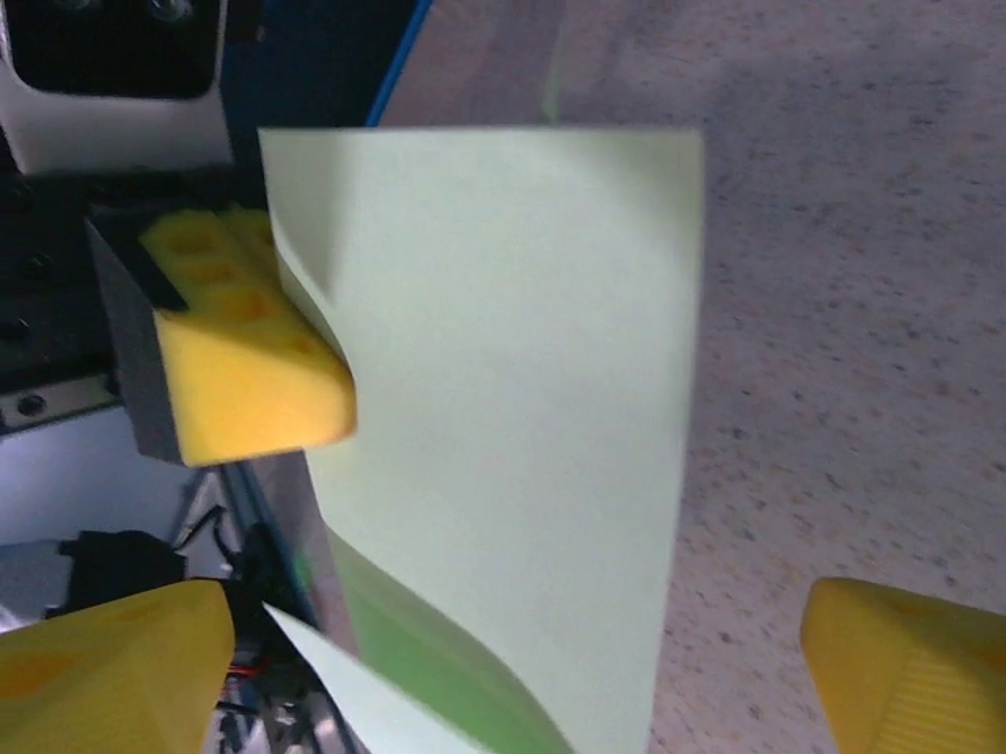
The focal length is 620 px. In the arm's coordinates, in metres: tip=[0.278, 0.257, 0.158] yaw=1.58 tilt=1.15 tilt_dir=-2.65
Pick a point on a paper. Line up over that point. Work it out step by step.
Paper: pixel (500, 278)
Spot straight below the gripper: (538, 614)
Error right in the picture ≈ 0.023 m (as if seen from straight overhead; perspective puts the point's pixel left of the landing spot)
Error up in the picture ≈ 0.037 m
Picture right, in the arm's axes = (cos(yaw), sin(yaw)) = (cos(1.58), sin(1.58)) = (-0.009, 1.000)
Picture up, in the arm's axes = (-sin(yaw), cos(yaw)) = (-1.000, -0.009)
Move = error right * picture right + error up * picture up = 0.023 * (-0.009, 1.000) + 0.037 * (-1.000, -0.009) = (-0.037, 0.023) m
New position = tip + move = (0.278, 0.257) + (-0.037, 0.023) = (0.241, 0.280) m
Distance to move = sqrt((-0.037)^2 + 0.023^2) = 0.044 m
Lined up already (within 0.02 m)? 0.044 >= 0.02, so no
